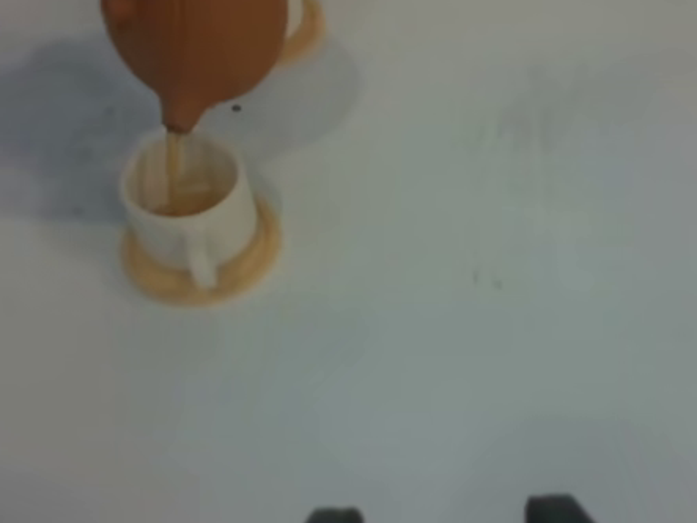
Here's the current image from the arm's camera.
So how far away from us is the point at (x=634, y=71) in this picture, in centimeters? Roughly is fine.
57 cm
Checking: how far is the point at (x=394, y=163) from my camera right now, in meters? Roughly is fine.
0.53 m
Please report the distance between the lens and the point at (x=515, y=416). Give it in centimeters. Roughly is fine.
42 cm
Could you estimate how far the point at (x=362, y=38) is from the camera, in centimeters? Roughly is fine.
61 cm
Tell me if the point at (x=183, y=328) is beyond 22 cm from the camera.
yes
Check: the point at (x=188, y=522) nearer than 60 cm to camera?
yes
